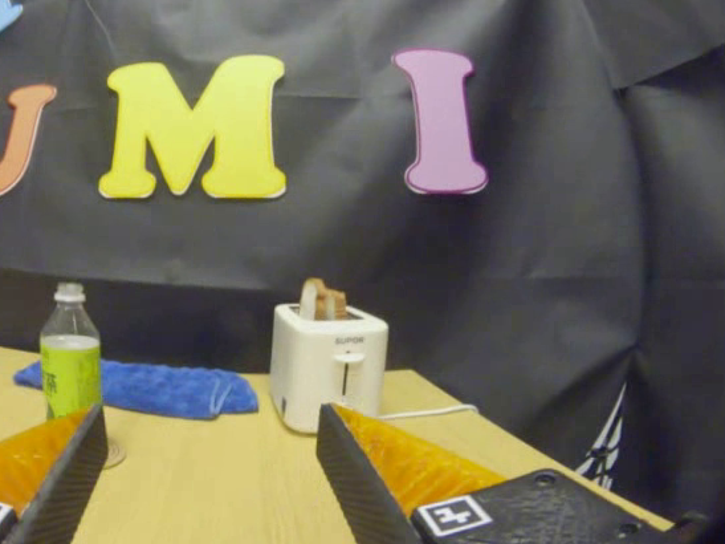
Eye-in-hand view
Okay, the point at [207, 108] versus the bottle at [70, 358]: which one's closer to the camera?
Closer: the bottle at [70, 358]
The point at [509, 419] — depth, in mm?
Somewhere near 768 mm.
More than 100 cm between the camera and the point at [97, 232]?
Nope
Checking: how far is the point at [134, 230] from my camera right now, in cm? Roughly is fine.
Looks like 67 cm.
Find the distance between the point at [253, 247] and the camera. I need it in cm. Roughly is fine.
The point at [253, 247] sits about 70 cm away.
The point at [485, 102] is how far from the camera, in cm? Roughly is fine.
The camera is 73 cm from the point at [485, 102].
